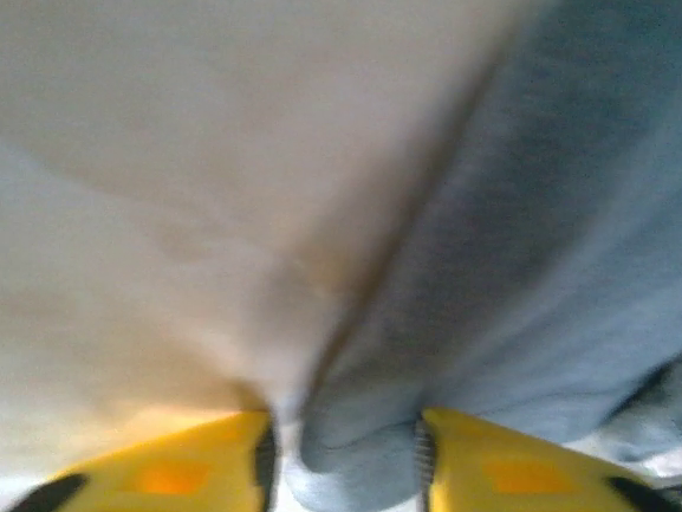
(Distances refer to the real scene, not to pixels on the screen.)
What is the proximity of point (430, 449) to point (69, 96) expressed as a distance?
8.0cm

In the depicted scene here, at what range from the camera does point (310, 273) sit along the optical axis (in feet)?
0.208

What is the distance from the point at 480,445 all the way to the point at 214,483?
4.1 centimetres

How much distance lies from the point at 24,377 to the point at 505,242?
70 millimetres

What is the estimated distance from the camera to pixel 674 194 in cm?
7.8

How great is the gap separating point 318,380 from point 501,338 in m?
0.036

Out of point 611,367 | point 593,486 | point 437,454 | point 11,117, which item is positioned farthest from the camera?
point 611,367

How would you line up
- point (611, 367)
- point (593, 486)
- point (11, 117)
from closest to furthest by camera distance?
point (11, 117) < point (593, 486) < point (611, 367)

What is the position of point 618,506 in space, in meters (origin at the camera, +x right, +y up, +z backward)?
(0.035, -0.031, -0.058)

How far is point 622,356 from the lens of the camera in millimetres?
117

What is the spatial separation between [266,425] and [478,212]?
5.5cm

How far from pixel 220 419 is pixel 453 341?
0.045m

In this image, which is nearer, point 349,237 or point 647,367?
point 349,237

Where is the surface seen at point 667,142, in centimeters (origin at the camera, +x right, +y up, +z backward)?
(4.7, 1.6, -6.6)

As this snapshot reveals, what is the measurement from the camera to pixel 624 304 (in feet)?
0.318

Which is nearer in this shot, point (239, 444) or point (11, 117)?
point (11, 117)

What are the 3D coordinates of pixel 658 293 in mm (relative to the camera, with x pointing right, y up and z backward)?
(68, -8, -98)

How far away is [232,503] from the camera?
6.8cm

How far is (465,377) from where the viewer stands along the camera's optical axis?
0.096m

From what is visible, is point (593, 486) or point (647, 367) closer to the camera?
point (593, 486)

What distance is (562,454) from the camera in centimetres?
7.0

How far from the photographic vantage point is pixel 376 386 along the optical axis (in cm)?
8.6

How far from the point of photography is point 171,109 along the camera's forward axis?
1.76 inches
